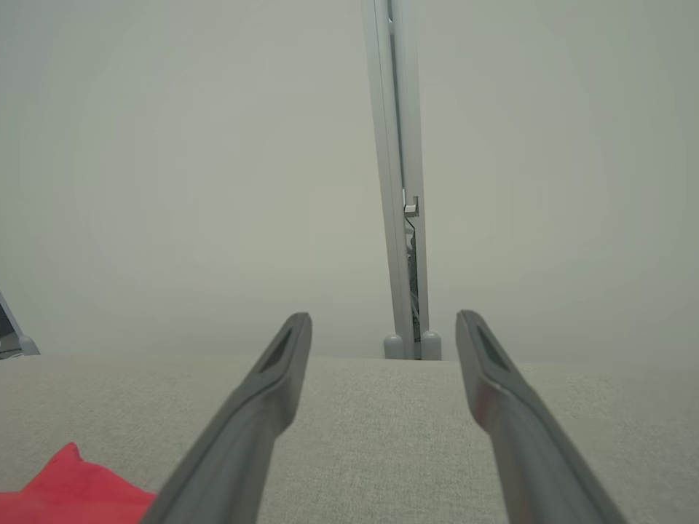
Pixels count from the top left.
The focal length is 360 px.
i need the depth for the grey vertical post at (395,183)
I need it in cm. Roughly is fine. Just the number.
62
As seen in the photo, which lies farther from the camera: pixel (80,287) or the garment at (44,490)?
pixel (80,287)
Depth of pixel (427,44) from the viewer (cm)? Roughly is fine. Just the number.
55
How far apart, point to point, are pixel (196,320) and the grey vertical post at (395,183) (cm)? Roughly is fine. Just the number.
53
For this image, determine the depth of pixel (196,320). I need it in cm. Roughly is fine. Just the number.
82
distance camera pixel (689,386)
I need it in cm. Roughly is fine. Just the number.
29
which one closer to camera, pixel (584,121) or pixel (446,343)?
pixel (584,121)
